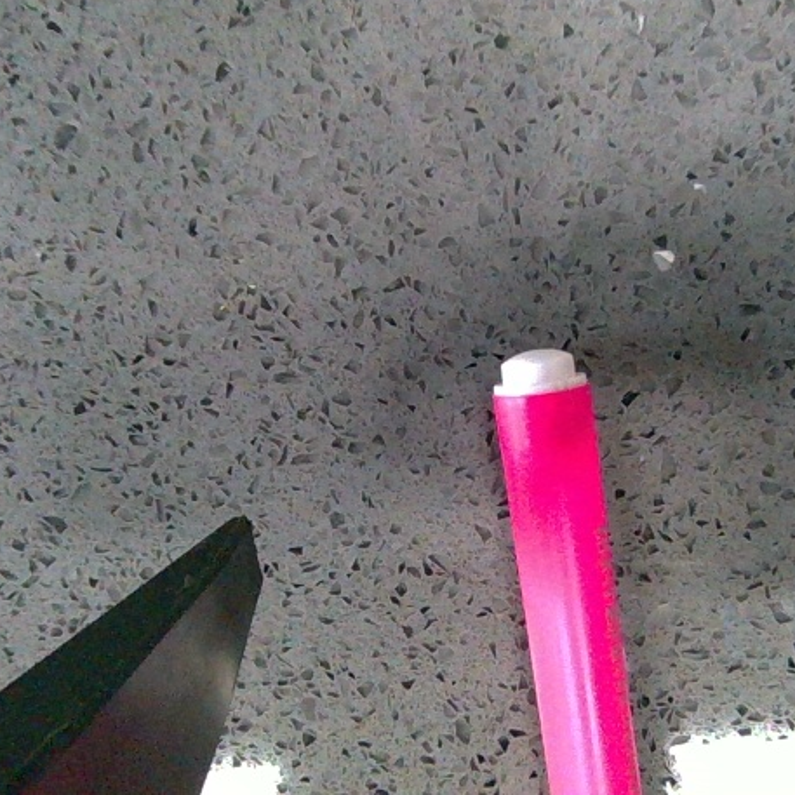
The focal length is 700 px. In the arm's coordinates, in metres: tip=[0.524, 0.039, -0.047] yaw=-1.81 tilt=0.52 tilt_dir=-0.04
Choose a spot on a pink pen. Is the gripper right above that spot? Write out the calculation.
Pink pen: pixel (564, 569)
Going straight down, the gripper lands at: (529, 530)
Gap right in the image: about 0.006 m
Gap up in the image: about -0.006 m
Image right, in the arm's axes = (cos(yaw), sin(yaw)) = (cos(-1.81), sin(-1.81)) = (-0.237, -0.972)
Image up, in the arm's axes = (-sin(yaw), cos(yaw)) = (0.972, -0.237)
Move = gap right * image right + gap up * image up = 0.006 * (-0.237, -0.972) + (-0.006) * (0.972, -0.237) = (-0.007, -0.004) m
New position = tip + move = (0.524, 0.039) + (-0.007, -0.004) = (0.517, 0.035) m
Distance to move = sqrt((-0.007)^2 + (-0.004)^2) = 0.008 m
Lined up (within 0.02 m)? 0.008 < 0.02, so yes
